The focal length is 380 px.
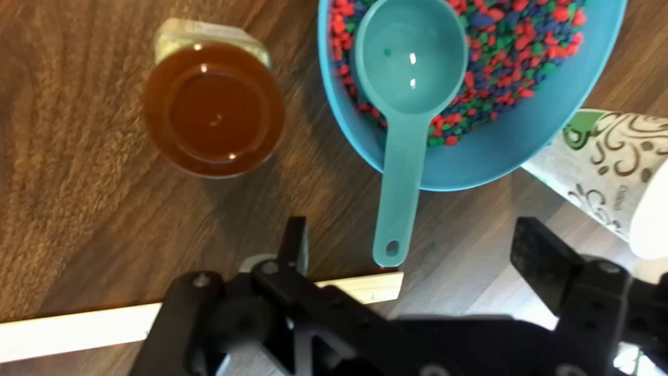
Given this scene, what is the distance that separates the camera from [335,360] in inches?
3.82

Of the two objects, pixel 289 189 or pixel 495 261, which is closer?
pixel 289 189

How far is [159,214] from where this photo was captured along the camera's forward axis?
24.6 cm

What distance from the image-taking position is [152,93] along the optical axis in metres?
0.121

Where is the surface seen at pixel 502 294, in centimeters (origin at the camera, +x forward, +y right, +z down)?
(40.6, 17.5, 11.2)

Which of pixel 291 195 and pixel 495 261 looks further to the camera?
pixel 495 261

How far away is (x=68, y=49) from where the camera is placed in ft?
0.633

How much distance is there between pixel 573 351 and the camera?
74mm

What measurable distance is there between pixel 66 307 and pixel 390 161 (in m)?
0.233

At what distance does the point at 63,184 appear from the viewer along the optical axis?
21.9 cm

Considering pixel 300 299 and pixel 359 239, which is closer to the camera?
pixel 300 299

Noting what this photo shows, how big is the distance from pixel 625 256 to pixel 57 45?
1.857 feet

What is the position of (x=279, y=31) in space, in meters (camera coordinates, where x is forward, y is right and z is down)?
(0.220, -0.033, -0.091)

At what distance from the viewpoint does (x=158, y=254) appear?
0.257m

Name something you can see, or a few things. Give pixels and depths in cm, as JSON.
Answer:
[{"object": "blue spoon", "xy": [406, 120], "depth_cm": 19.5}]

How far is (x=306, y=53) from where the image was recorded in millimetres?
229

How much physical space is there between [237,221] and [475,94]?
6.94 inches

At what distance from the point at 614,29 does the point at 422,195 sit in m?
0.160
